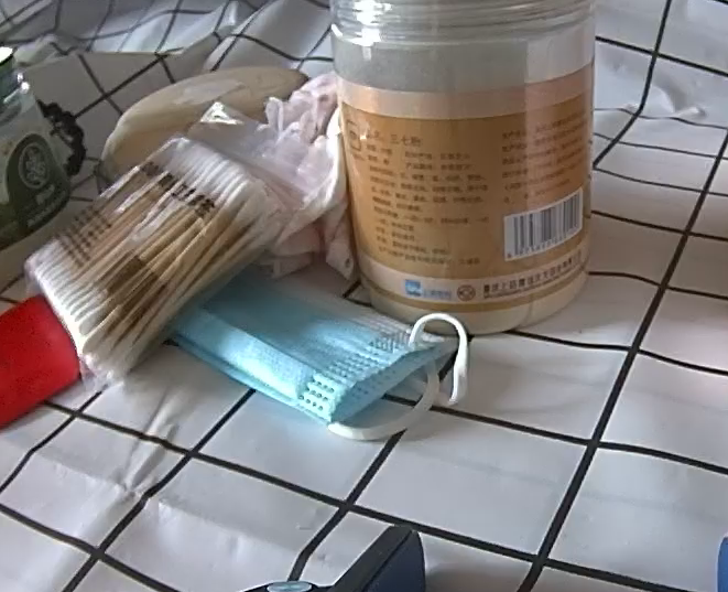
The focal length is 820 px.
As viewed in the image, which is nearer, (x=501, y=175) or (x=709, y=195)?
(x=501, y=175)

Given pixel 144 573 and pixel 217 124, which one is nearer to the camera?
pixel 144 573

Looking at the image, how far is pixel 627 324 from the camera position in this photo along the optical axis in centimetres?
23.1

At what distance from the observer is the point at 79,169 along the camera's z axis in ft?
1.352

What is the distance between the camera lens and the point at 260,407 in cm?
22.4

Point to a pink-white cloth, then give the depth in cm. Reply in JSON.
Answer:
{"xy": [304, 144], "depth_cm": 26.3}

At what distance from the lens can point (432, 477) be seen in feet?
0.629

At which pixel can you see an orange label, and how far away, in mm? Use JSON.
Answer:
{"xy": [465, 144], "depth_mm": 208}

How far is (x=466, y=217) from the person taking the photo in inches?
8.58

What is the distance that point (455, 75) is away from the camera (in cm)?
19.9

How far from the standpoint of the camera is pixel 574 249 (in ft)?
0.773

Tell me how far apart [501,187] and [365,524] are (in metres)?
0.093

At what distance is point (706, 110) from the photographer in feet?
1.218

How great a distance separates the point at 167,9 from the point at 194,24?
0.041 m

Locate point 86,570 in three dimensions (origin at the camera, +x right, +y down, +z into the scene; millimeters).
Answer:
(-69, 62, 180)

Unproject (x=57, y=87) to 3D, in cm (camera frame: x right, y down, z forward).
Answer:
(-17.6, -11.5, 43.0)

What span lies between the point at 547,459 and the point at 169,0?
18.35 inches

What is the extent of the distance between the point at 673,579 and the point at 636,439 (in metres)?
0.044

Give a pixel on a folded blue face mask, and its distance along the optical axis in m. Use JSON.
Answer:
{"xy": [316, 354], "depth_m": 0.222}

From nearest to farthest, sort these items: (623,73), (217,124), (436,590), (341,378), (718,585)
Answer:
(718,585) → (436,590) → (341,378) → (217,124) → (623,73)
